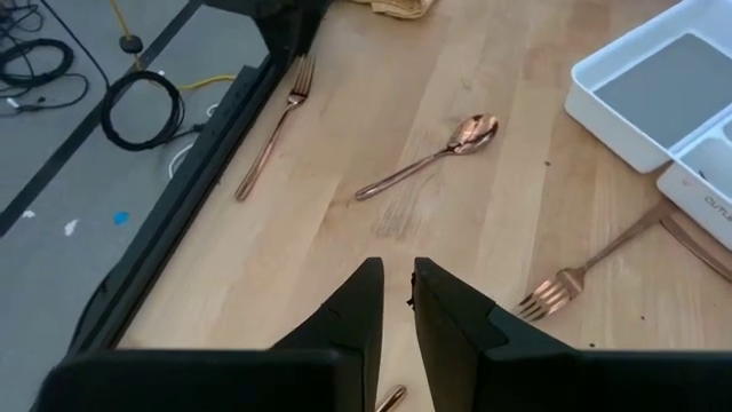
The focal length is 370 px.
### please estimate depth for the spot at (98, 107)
Around 153.9 cm.

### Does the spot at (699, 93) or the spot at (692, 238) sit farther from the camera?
The spot at (699, 93) is more distant.

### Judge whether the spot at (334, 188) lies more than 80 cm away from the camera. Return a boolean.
false

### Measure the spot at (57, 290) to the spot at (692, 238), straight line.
158.2 cm or so.

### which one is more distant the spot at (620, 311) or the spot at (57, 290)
The spot at (57, 290) is the more distant one.

